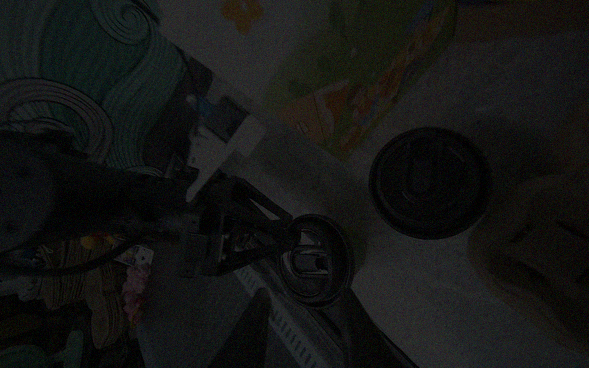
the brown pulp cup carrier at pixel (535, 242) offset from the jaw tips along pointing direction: 3.2 inches
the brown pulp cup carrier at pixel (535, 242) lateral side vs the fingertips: right
